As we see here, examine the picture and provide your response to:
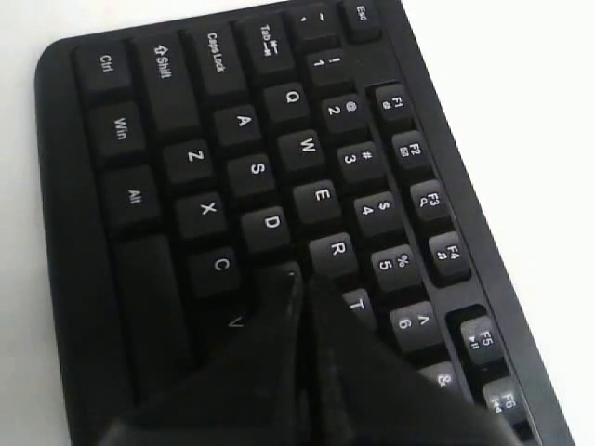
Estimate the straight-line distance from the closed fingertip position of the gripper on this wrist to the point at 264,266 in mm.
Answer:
32

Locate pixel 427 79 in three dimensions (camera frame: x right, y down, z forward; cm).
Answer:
(4.9, -4.7, 17.4)

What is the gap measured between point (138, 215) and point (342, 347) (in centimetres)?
9.2

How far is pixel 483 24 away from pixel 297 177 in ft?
0.41

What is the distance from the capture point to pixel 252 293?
0.14 metres

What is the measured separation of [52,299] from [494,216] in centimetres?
16.4

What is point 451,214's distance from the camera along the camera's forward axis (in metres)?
0.16

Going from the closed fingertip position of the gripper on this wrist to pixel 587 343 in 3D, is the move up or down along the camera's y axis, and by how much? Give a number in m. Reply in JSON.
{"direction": "down", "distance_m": 0.020}

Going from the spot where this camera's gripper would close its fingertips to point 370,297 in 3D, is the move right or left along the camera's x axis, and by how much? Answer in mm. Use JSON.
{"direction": "right", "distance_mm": 22}

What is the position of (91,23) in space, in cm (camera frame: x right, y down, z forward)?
(-8.1, -7.2, 18.3)

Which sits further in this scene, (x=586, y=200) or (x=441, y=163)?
(x=586, y=200)

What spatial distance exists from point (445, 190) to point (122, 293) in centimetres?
11.2

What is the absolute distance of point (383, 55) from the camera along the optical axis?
6.88 inches

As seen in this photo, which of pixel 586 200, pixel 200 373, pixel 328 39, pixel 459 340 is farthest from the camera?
pixel 586 200

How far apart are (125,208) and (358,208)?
0.249ft

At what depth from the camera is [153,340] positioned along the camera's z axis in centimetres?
13.7

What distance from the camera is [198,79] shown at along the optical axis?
0.16m

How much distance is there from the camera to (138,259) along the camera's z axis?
143mm

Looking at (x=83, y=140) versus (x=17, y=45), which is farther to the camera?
(x=17, y=45)

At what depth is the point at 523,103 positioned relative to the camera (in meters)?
0.20

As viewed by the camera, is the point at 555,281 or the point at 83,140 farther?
the point at 555,281

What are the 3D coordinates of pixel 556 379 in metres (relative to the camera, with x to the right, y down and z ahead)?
(0.097, 0.065, 0.172)

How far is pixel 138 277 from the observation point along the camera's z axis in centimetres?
14.2

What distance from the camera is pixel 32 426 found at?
0.468ft

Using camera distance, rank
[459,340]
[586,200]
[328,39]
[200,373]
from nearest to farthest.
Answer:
[200,373]
[459,340]
[328,39]
[586,200]

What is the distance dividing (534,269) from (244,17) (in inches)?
5.89

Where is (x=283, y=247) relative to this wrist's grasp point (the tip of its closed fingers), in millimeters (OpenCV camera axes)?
(-6, -20, 29)
